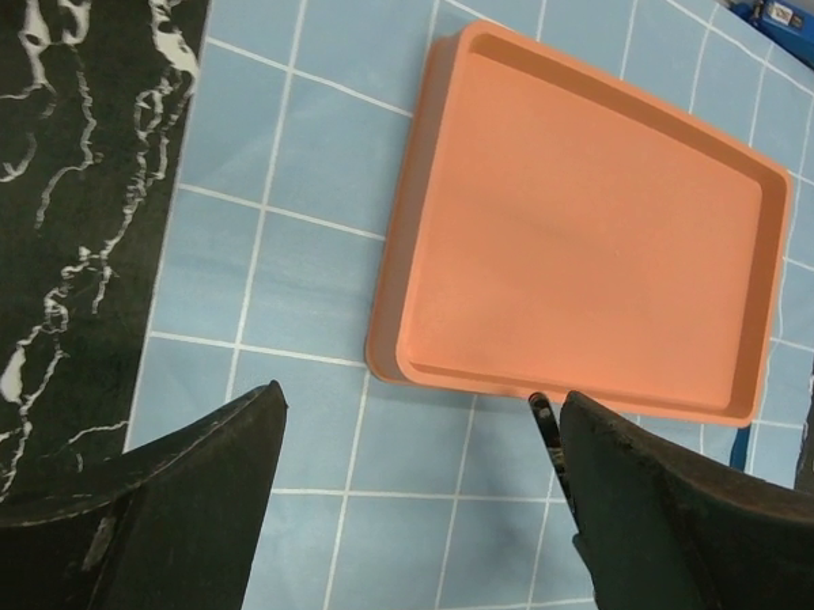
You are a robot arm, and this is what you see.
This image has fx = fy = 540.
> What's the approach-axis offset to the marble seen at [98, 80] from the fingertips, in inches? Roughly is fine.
7
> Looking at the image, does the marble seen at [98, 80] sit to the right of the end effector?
no
